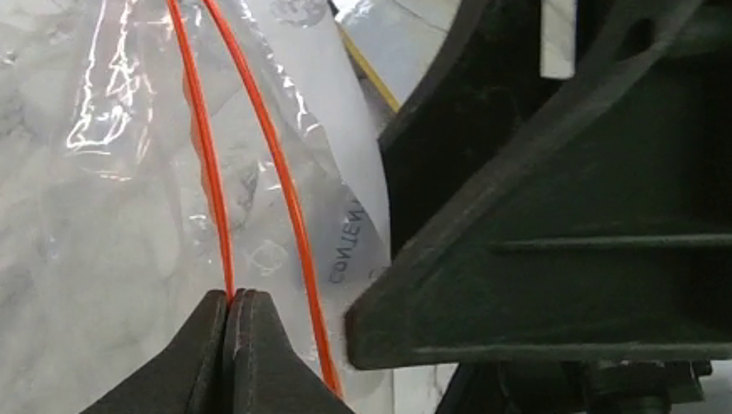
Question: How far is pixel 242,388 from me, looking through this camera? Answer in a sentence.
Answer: Looking through the camera, pixel 242,388 is about 9.1cm away.

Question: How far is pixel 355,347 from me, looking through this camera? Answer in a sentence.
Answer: Looking through the camera, pixel 355,347 is about 14.6cm away.

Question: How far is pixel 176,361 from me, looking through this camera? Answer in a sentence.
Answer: Looking through the camera, pixel 176,361 is about 10.0cm away.

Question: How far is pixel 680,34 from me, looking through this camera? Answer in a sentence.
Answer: Looking through the camera, pixel 680,34 is about 14.0cm away.

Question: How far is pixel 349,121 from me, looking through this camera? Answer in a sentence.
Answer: Looking through the camera, pixel 349,121 is about 17.7cm away.

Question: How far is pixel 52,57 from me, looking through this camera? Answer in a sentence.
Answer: Looking through the camera, pixel 52,57 is about 40.6cm away.

